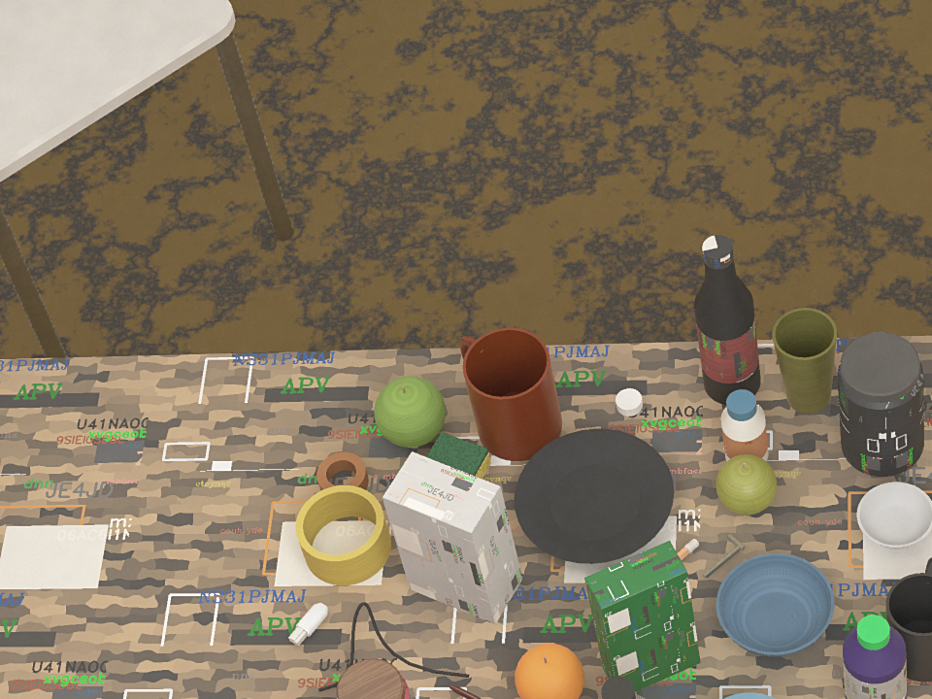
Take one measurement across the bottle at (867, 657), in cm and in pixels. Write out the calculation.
True span ≈ 5.7 cm
Edge pixels: (843, 657), (905, 657)
Span in the image = 905 − 843 = 62 px
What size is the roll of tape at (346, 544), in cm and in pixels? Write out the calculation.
True span ≈ 10.2 cm
Edge pixels: (327, 488), (359, 582)
Span in the image = √((359 − 327)² + (582 − 488)²) = 99 px
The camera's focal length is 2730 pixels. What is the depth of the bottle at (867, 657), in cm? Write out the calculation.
Distance from the camera = focal length × true span ÷ span in the image = 2730 × 5.7 ÷ 62 = 251.0 cm
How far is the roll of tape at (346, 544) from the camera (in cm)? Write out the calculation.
Distance from the camera = focal length × true span ÷ span in the image = 2730 × 10.2 ÷ 99 = 281.3 cm
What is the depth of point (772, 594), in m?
2.71
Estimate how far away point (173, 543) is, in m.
2.85
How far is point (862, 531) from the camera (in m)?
2.72
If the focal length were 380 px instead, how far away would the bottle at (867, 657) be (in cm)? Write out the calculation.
Distance from the camera = focal length × true span ÷ span in the image = 380 × 5.7 ÷ 62 = 34.9 cm
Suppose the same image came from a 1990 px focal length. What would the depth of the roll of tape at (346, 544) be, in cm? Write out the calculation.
Distance from the camera = focal length × true span ÷ span in the image = 1990 × 10.2 ÷ 99 = 205.0 cm
